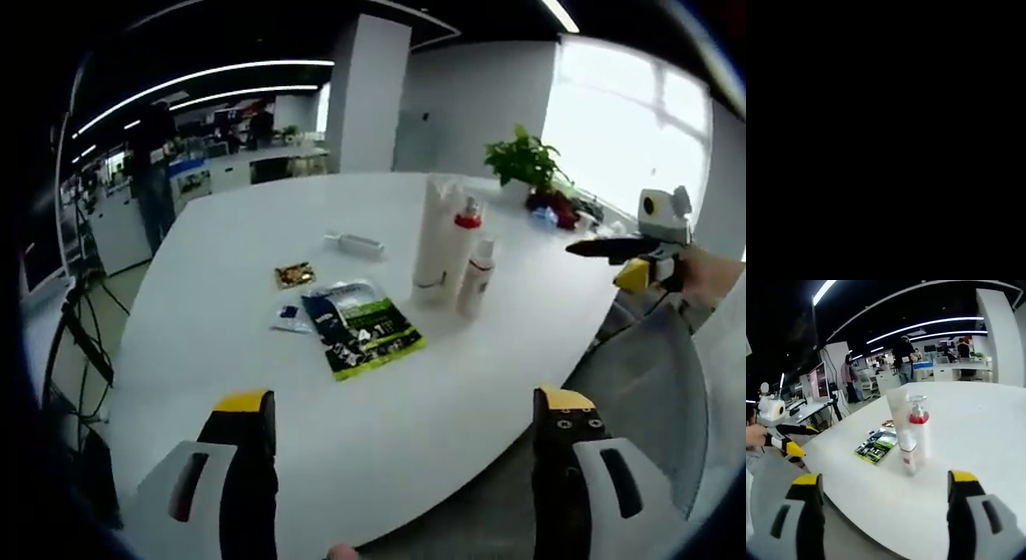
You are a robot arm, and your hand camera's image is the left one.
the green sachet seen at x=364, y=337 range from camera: 0.29 meters
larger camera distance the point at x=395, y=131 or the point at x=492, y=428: the point at x=395, y=131
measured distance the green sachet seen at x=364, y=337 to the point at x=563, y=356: 0.29 meters
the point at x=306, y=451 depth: 0.17 meters
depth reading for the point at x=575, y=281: 0.49 meters
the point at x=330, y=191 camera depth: 0.82 meters
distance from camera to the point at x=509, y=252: 0.56 meters
